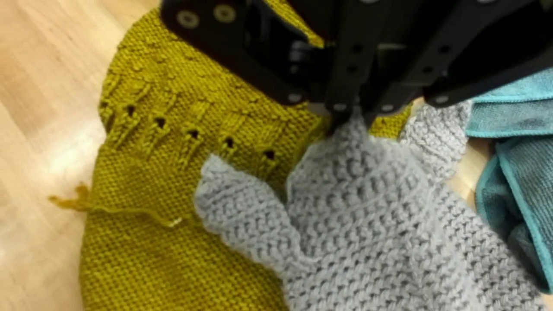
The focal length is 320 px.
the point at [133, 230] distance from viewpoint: 6 inches
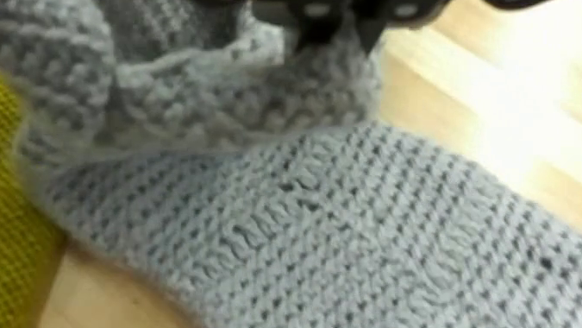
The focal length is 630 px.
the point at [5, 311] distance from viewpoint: 7 inches
